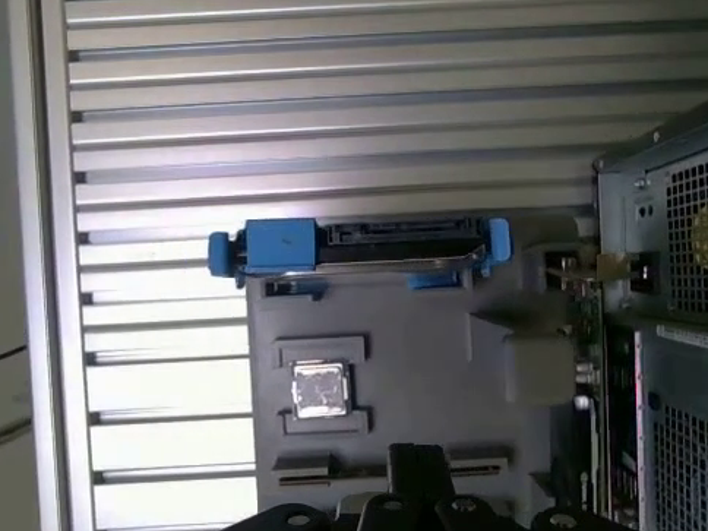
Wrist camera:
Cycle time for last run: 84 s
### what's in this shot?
A grey fixture on a slotted metal surface holds a square metal-topped chip and a part with blue ends, with an open computer chassis on the right and a dark gripper at the bottom edge.

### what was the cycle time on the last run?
The last run's cycle time was 84 s.

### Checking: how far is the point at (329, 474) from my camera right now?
Approximately 35.5 centimetres

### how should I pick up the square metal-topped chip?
Grip it gently by its edges, lift it straight up, and keep off the contacts underneath.

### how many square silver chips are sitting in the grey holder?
There's one square silver chip in the holder.

